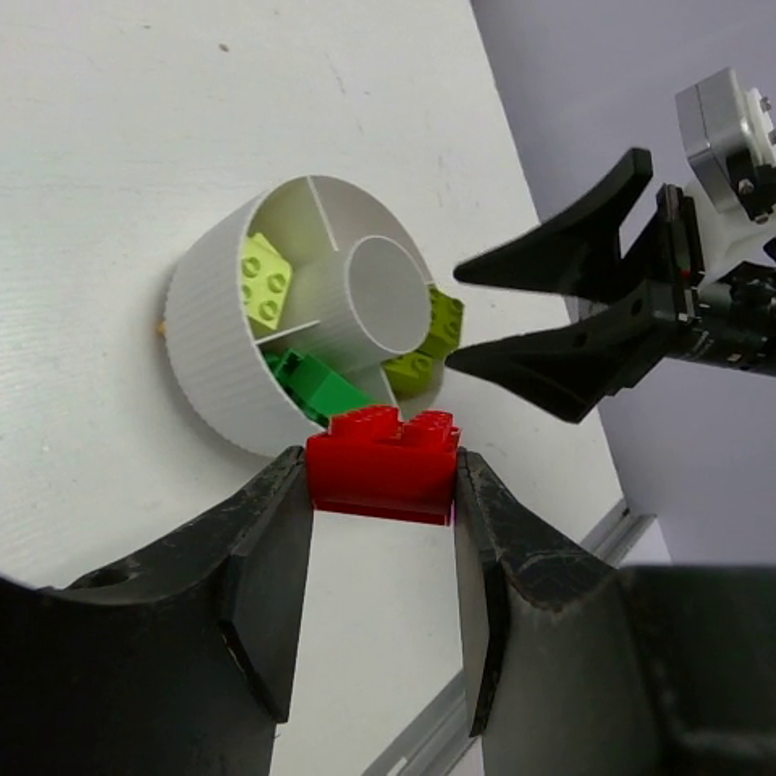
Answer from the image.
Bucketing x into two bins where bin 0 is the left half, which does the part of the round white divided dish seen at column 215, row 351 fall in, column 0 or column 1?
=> Column 0.
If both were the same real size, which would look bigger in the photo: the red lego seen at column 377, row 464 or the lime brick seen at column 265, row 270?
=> The red lego.
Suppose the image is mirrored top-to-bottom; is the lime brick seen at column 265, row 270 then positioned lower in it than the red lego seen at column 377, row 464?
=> Yes.
